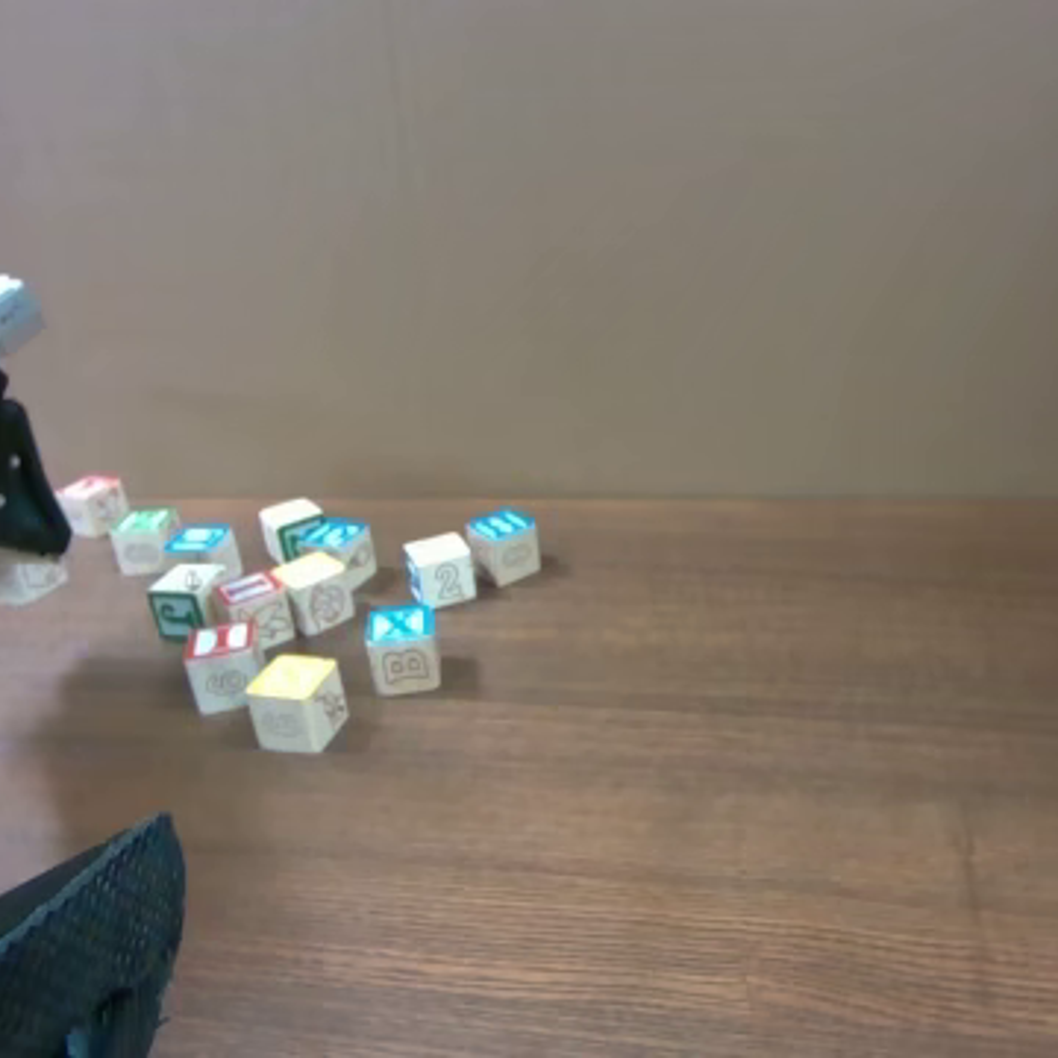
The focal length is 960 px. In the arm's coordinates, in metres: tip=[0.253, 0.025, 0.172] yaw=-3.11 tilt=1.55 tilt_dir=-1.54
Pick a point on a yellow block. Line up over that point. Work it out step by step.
Yellow block: at (295, 674)
Going straight down, the gripper lands: below the image
Offset right in the image ≈ -0.158 m
Offset up in the image ≈ 0.271 m
Image right, in the arm's axes = (cos(yaw), sin(yaw)) = (cos(-3.11), sin(-3.11)) = (-1.000, -0.032)
Image up, in the arm's axes = (-sin(yaw), cos(yaw)) = (0.032, -1.000)
Move = offset right * image right + offset up * image up = -0.158 * (-1.000, -0.032) + 0.271 * (0.032, -1.000) = (0.167, -0.266) m
New position = tip + move = (0.253, 0.025) + (0.167, -0.266) = (0.420, -0.241) m
Length of the move = sqrt(0.167^2 + (-0.266)^2) = 0.314 m
Already lined up (within 0.02 m)? 0.314 >= 0.02, so no
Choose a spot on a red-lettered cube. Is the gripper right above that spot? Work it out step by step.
Red-lettered cube: at (224, 659)
Going straight down, the gripper lands: below the image
Offset right in the image ≈ -0.198 m
Offset up in the image ≈ 0.292 m
Image right, in the arm's axes = (cos(yaw), sin(yaw)) = (cos(-3.11), sin(-3.11)) = (-1.000, -0.032)
Image up, in the arm's axes = (-sin(yaw), cos(yaw)) = (0.032, -1.000)
Move = offset right * image right + offset up * image up = -0.198 * (-1.000, -0.032) + 0.292 * (0.032, -1.000) = (0.207, -0.286) m
New position = tip + move = (0.253, 0.025) + (0.207, -0.286) = (0.460, -0.261) m
Length of the move = sqrt(0.207^2 + (-0.286)^2) = 0.353 m
Lined up (within 0.02 m)? 0.353 >= 0.02, so no
